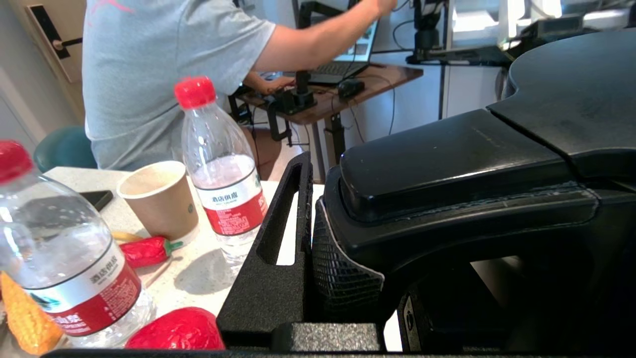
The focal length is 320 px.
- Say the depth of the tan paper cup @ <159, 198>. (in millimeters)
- 371 millimeters from the camera.
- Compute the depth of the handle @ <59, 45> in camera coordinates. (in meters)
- 1.596 meters.
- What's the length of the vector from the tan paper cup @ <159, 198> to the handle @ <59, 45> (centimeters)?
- About 180.2 centimeters, straight-line.
